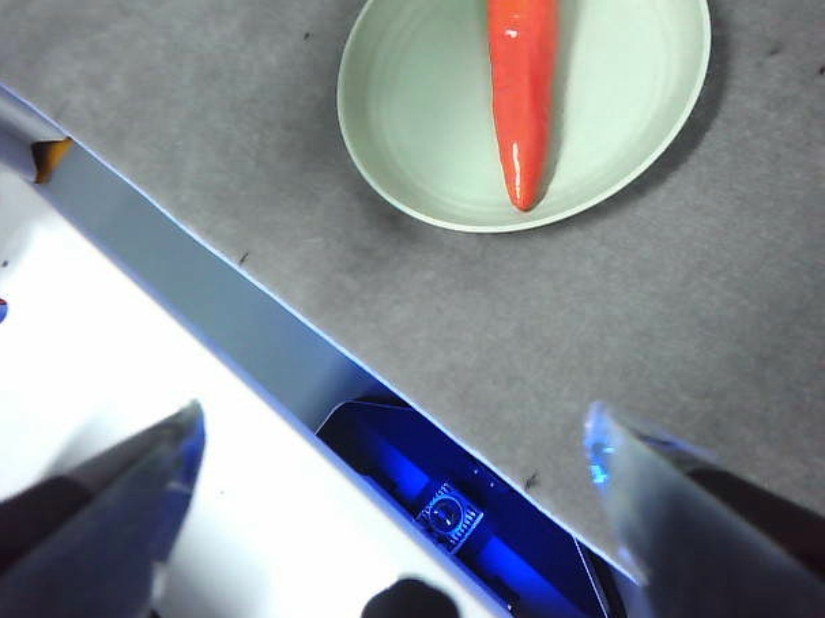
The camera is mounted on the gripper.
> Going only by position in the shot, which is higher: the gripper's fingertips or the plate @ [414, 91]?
The plate @ [414, 91]
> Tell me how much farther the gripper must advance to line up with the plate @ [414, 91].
28.1 centimeters
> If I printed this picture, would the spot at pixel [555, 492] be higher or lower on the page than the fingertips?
Lower
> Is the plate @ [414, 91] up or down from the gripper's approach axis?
Up
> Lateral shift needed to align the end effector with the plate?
Right 0.9 centimeters
